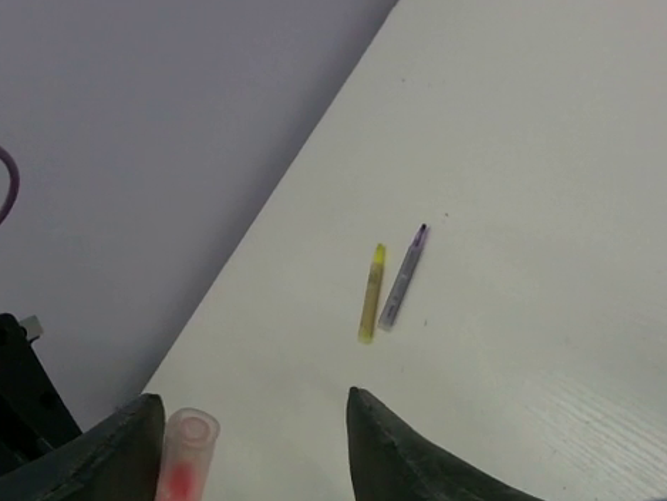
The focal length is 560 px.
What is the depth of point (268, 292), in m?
0.672
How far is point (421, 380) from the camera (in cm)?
44.0
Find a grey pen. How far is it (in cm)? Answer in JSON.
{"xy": [396, 296], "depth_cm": 49.2}
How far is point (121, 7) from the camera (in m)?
0.652
